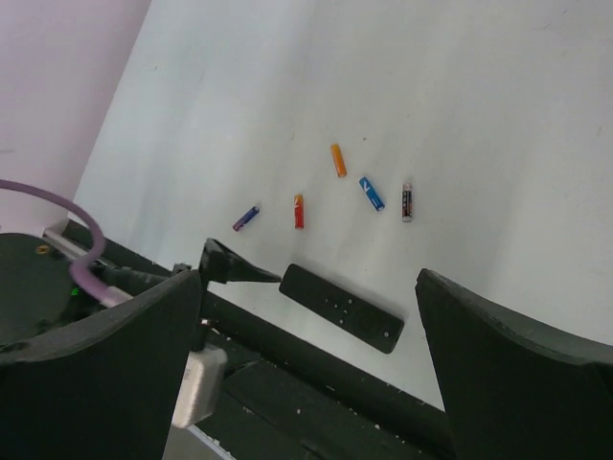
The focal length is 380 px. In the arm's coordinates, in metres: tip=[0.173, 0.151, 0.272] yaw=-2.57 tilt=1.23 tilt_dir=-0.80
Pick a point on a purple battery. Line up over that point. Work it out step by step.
Purple battery: at (254, 211)
Where the gripper would land: (440, 314)
Error right in the image ~ -0.223 m
Error up in the image ~ 0.142 m
Image right, in the arm's axes = (cos(yaw), sin(yaw)) = (cos(-2.57), sin(-2.57)) = (-0.841, -0.541)
Image up, in the arm's axes = (-sin(yaw), cos(yaw)) = (0.541, -0.841)
Move = error right * image right + error up * image up = -0.223 * (-0.841, -0.541) + 0.142 * (0.541, -0.841) = (0.264, 0.001) m
New position = tip + move = (0.173, 0.151) + (0.264, 0.001) = (0.437, 0.152) m
Distance to move = sqrt(0.264**2 + 0.001**2) = 0.264 m
Lined up already (within 0.02 m)? 0.264 >= 0.02, so no
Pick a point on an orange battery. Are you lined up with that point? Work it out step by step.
Orange battery: at (337, 155)
Where the gripper would land: (440, 314)
Error right in the image ~ -0.098 m
Error up in the image ~ 0.190 m
Image right, in the arm's axes = (cos(yaw), sin(yaw)) = (cos(-2.57), sin(-2.57)) = (-0.841, -0.541)
Image up, in the arm's axes = (-sin(yaw), cos(yaw)) = (0.541, -0.841)
Move = error right * image right + error up * image up = -0.098 * (-0.841, -0.541) + 0.190 * (0.541, -0.841) = (0.185, -0.107) m
New position = tip + move = (0.173, 0.151) + (0.185, -0.107) = (0.358, 0.044) m
Distance to move = sqrt(0.185**2 + (-0.107)**2) = 0.214 m
Lined up (within 0.02 m)? 0.214 >= 0.02, so no
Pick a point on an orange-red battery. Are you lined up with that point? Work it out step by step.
Orange-red battery: at (299, 201)
Where the gripper would land: (440, 314)
Error right in the image ~ -0.154 m
Error up in the image ~ 0.143 m
Image right, in the arm's axes = (cos(yaw), sin(yaw)) = (cos(-2.57), sin(-2.57)) = (-0.841, -0.541)
Image up, in the arm's axes = (-sin(yaw), cos(yaw)) = (0.541, -0.841)
Move = error right * image right + error up * image up = -0.154 * (-0.841, -0.541) + 0.143 * (0.541, -0.841) = (0.207, -0.037) m
New position = tip + move = (0.173, 0.151) + (0.207, -0.037) = (0.380, 0.114) m
Distance to move = sqrt(0.207**2 + (-0.037)**2) = 0.210 m
Lined up (within 0.02 m)? 0.210 >= 0.02, so no
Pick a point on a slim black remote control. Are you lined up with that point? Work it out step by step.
Slim black remote control: at (343, 309)
Where the gripper would land: (440, 314)
Error right in the image ~ -0.097 m
Error up in the image ~ 0.009 m
Image right, in the arm's axes = (cos(yaw), sin(yaw)) = (cos(-2.57), sin(-2.57)) = (-0.841, -0.541)
Image up, in the arm's axes = (-sin(yaw), cos(yaw)) = (0.541, -0.841)
Move = error right * image right + error up * image up = -0.097 * (-0.841, -0.541) + 0.009 * (0.541, -0.841) = (0.086, 0.045) m
New position = tip + move = (0.173, 0.151) + (0.086, 0.045) = (0.259, 0.196) m
Distance to move = sqrt(0.086**2 + 0.045**2) = 0.097 m
Lined up (within 0.02 m)? 0.097 >= 0.02, so no
